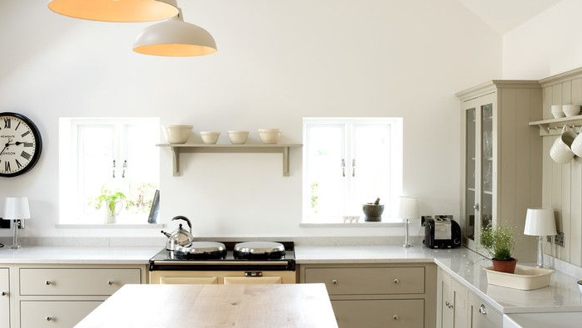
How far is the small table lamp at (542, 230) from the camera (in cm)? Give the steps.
Edges: (540, 207), (540, 267)
True size ≈ 34.2 cm
Size in pixels = 267 − 207 = 60 px
Focal length ≈ 580 px
Depth = focal length × true size ÷ size in pixels = 580 × 34.2 ÷ 60 = 330.6 cm
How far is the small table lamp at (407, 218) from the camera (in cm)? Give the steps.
Edges: (408, 195), (408, 248)
True size ≈ 38.0 cm
Size in pixels = 248 − 195 = 53 px
Depth = focal length × true size ÷ size in pixels = 580 × 38.0 ÷ 53 = 415.8 cm
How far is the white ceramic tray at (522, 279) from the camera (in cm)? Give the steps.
Edges: (483, 269), (551, 279)
True size ≈ 36.3 cm
Size in pixels = √((551 − 483)² + (279 − 269)²) = 69 px
Depth = focal length × true size ÷ size in pixels = 580 × 36.3 ÷ 69 = 305.1 cm
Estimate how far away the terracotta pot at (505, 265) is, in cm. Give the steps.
Edges: (491, 265), (516, 265)
True size ≈ 13.1 cm
Size in pixels = 516 − 491 = 25 px
Depth = focal length × true size ÷ size in pixels = 580 × 13.1 ÷ 25 = 303.9 cm
